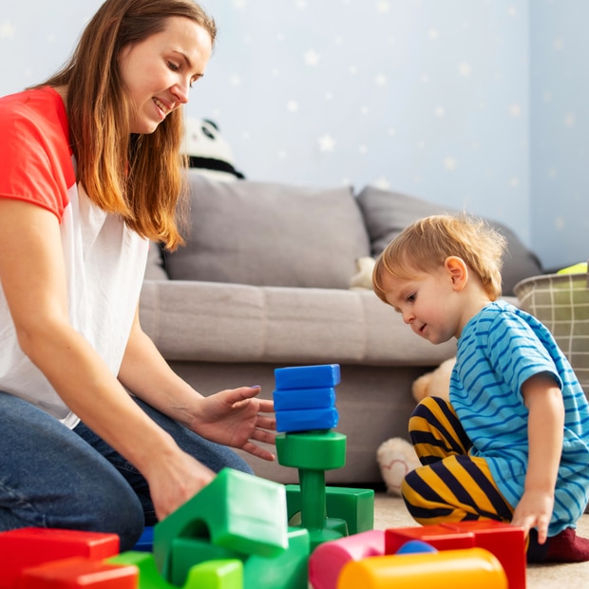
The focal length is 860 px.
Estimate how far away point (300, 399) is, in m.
1.090
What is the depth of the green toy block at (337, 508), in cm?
119.4
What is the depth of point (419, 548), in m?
0.879
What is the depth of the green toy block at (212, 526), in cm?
84.5
